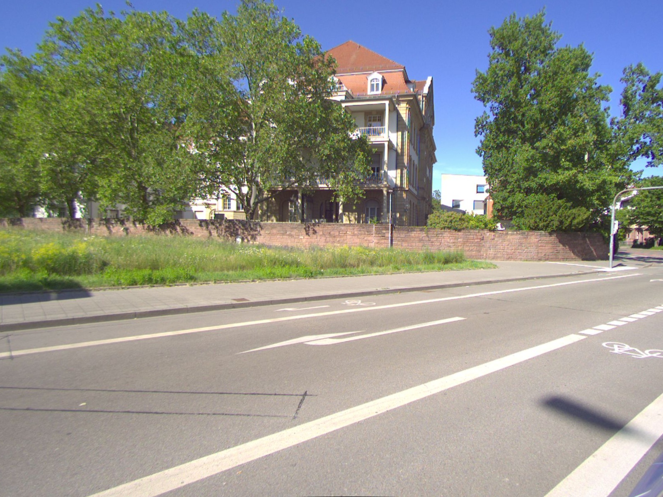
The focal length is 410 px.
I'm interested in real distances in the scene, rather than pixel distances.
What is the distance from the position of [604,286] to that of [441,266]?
6509 millimetres

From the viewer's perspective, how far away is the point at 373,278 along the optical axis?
572 inches

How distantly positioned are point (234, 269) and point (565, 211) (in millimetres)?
26400

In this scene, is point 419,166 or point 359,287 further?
point 419,166

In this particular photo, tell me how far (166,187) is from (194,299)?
887 inches

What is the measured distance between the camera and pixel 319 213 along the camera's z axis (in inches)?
1763

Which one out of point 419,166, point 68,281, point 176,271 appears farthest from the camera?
point 419,166

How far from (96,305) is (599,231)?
38.4 metres

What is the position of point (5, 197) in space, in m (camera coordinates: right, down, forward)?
(-41.37, -6.23, 54.12)

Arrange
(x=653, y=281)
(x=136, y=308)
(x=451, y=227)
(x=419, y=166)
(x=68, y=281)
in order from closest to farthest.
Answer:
(x=136, y=308) → (x=68, y=281) → (x=653, y=281) → (x=451, y=227) → (x=419, y=166)

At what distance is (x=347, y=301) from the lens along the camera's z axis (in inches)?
413

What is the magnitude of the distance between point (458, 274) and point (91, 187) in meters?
33.5

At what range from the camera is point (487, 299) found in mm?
11180

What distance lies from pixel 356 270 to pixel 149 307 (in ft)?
29.0

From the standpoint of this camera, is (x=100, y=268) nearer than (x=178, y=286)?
No

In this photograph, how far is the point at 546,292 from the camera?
41.6ft

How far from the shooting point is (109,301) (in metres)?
8.98

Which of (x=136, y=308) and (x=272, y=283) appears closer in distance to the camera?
(x=136, y=308)

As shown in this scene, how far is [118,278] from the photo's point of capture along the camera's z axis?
10894mm

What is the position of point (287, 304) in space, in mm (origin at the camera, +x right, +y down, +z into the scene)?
(-1047, 1285, 9956)

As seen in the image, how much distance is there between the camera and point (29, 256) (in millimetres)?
11084

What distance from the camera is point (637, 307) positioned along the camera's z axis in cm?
974

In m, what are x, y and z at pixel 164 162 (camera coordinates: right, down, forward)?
(-11.72, -5.79, 29.37)
